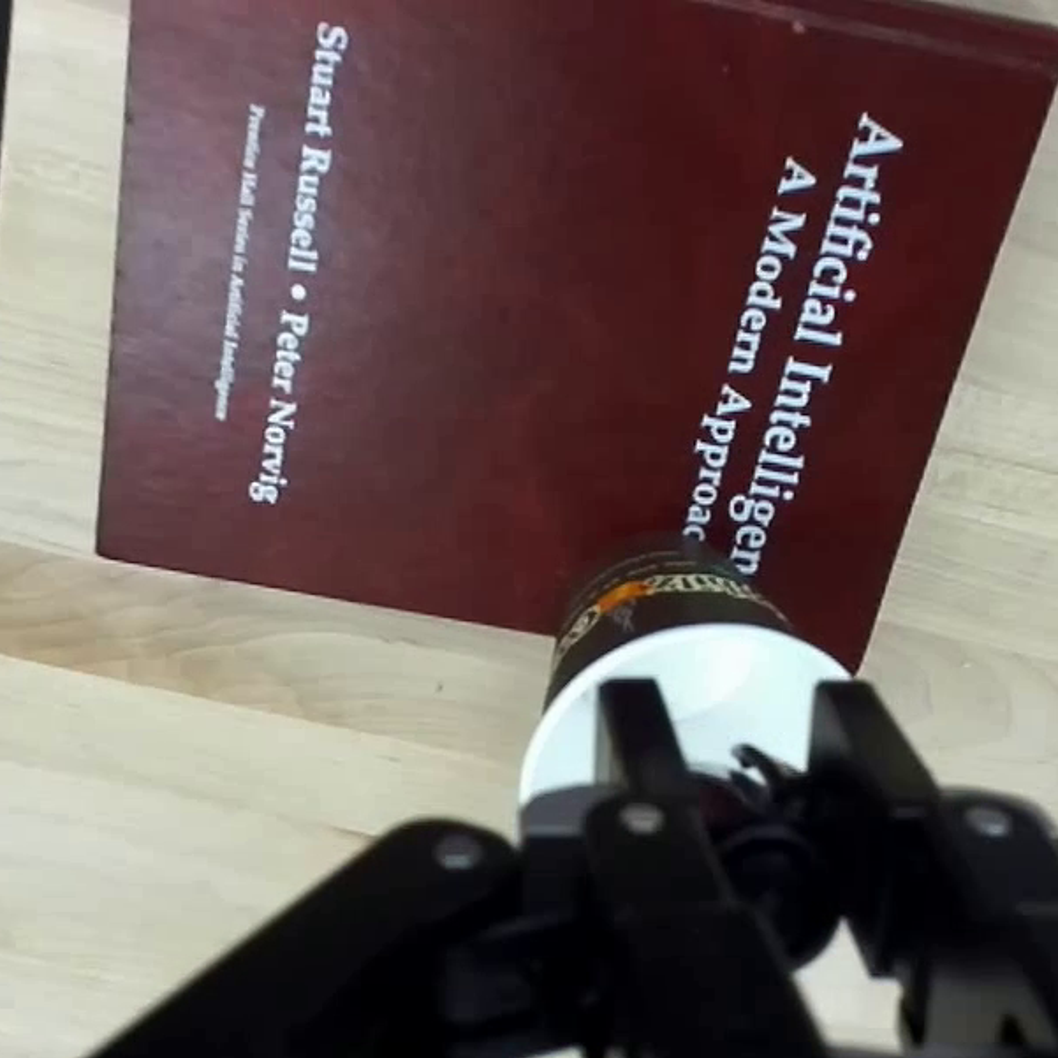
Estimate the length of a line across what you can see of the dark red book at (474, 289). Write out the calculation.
True size ≈ 23.9 cm
Opposite edges: (119, 251), (966, 343)
Size in pixels = √((966 − 119)² + (343 − 251)²) = 852 px
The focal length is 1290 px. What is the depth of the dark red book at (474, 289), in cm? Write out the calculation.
Distance from the camera = focal length × true size ÷ size in pixels = 1290 × 23.9 ÷ 852 = 36.2 cm
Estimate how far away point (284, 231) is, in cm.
35.6
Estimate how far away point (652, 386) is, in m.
0.373
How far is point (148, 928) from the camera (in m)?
0.498
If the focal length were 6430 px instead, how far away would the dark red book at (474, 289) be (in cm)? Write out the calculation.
Distance from the camera = focal length × true size ÷ size in pixels = 6430 × 23.9 ÷ 852 = 180.4 cm
